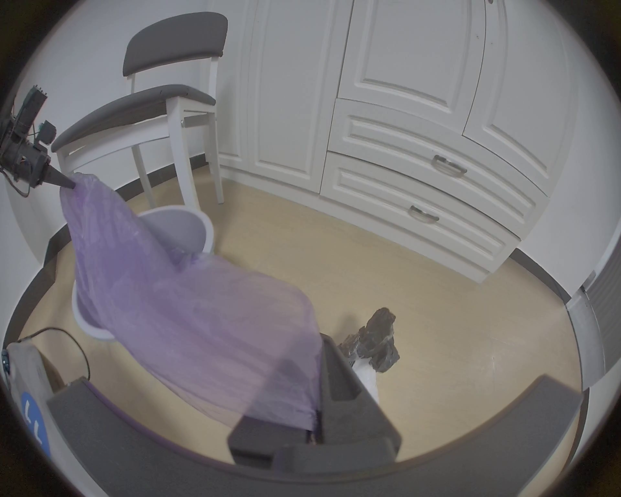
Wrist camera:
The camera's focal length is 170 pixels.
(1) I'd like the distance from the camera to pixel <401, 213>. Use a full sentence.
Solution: From where the picture was taken, pixel <401, 213> is about 55.3 cm away.
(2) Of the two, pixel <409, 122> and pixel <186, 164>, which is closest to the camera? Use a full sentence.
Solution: Checking pixel <409, 122> against pixel <186, 164>, the one with less depth is pixel <186, 164>.
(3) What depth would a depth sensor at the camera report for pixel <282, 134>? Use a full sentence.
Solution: In camera coordinates, pixel <282, 134> has a depth of 58.5 cm.
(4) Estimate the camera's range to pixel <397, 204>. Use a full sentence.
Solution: The camera sees pixel <397, 204> at a depth of 54.1 cm.
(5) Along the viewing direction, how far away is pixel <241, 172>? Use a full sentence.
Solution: Along the camera's viewing axis, pixel <241, 172> is 81.4 cm out.
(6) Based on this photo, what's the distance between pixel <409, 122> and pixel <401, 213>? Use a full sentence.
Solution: In the real scene, pixel <409, 122> and pixel <401, 213> are separated by 30.3 cm, point to point.
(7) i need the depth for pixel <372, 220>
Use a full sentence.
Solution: The depth of pixel <372, 220> is 63.2 cm.
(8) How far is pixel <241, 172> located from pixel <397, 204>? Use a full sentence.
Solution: In the real scene, pixel <241, 172> and pixel <397, 204> are separated by 77.5 cm, point to point.
